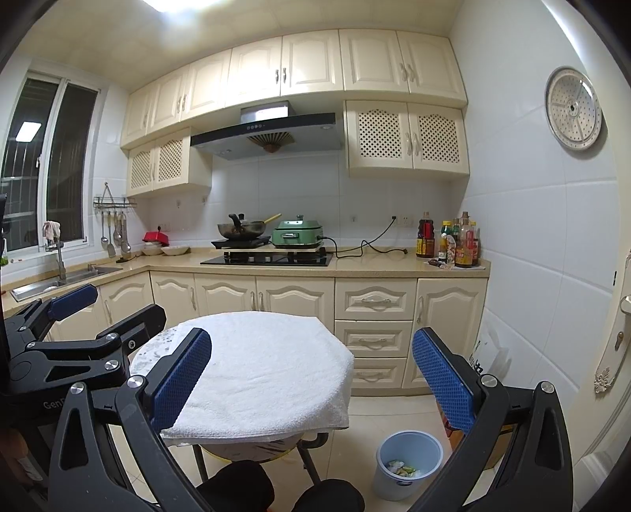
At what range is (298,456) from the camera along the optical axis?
0.822 meters

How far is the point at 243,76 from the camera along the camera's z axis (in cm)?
115.5

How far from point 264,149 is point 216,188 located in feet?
1.695

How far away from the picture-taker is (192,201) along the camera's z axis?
5.873 ft

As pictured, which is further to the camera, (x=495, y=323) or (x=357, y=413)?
(x=357, y=413)

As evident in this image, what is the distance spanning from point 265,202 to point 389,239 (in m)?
0.904

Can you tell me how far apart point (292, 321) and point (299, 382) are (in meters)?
0.298

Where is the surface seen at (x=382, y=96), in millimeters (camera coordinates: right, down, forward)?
(414, -920, 1105)

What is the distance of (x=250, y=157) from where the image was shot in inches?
65.44

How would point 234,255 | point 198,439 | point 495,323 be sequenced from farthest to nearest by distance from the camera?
point 234,255 → point 495,323 → point 198,439

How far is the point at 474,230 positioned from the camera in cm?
104.8

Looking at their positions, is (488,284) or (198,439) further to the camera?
(488,284)

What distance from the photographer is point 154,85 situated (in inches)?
49.31

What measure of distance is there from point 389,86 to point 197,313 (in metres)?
1.700

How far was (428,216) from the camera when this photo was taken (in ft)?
4.941

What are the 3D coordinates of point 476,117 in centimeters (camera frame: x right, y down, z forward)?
(90.7, -76.9, 91.8)

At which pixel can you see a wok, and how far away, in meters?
[241, 227], 1.330 meters

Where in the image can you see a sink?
(70, 279)

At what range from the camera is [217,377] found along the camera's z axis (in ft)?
1.476
